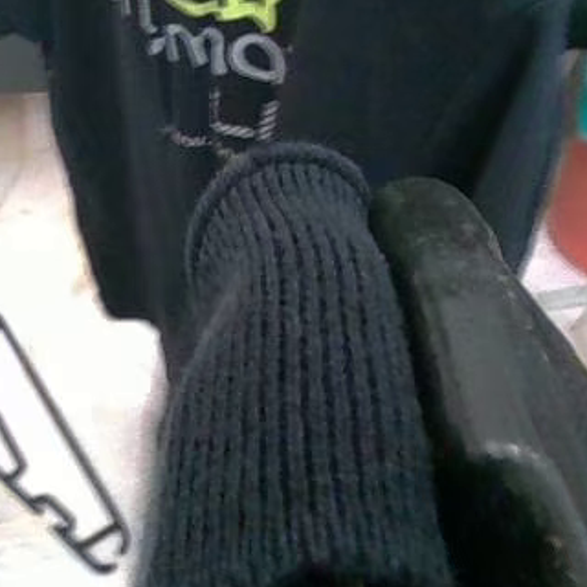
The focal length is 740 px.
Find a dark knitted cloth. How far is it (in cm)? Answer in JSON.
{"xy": [277, 268], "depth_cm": 6.7}
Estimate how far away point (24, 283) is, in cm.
97.6
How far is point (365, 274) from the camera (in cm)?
6.8
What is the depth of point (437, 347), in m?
0.06
